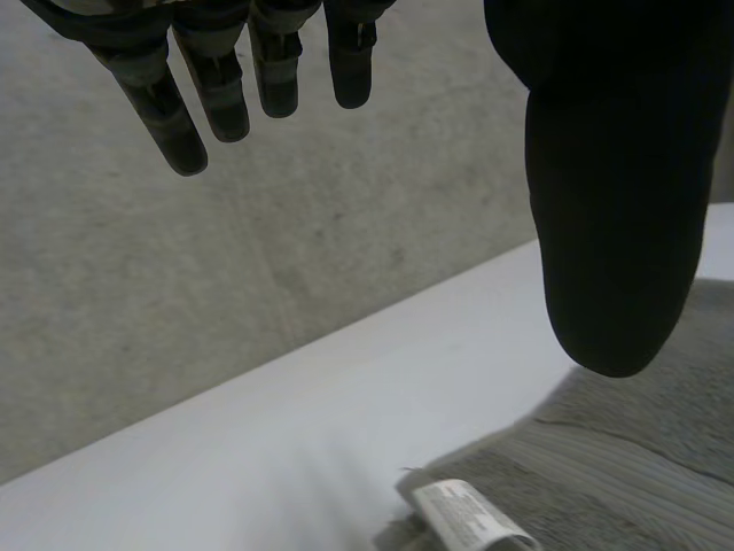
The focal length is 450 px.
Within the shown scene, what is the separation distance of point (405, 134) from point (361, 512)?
22.83 inches

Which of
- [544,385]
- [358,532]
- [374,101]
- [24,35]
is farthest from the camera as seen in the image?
[374,101]

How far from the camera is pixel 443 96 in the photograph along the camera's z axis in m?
0.757

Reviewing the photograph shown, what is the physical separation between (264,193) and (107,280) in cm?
23.8

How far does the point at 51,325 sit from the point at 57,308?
2.3 centimetres

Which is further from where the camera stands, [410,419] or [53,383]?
[53,383]

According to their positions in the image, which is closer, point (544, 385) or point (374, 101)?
point (544, 385)

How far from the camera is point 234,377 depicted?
65.3 cm

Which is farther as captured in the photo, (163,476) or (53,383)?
(53,383)

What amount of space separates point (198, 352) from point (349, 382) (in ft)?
0.803

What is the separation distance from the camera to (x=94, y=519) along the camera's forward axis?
40.2 centimetres

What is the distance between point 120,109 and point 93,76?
0.156 feet

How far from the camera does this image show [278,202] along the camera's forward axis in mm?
662

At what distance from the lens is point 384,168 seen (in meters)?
0.725

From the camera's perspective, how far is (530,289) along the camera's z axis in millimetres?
640

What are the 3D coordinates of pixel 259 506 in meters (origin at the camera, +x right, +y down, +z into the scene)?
(-0.085, 0.179, 0.353)

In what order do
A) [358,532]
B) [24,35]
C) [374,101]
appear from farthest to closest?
1. [374,101]
2. [24,35]
3. [358,532]

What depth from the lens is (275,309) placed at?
672 millimetres

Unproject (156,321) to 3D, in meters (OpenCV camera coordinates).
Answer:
(-0.287, 0.058, 0.608)

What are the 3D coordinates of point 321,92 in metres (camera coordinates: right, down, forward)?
(-0.070, -0.281, 0.675)

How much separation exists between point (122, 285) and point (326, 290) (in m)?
0.282

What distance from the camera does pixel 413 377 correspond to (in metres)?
0.494

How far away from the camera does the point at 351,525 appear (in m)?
0.315
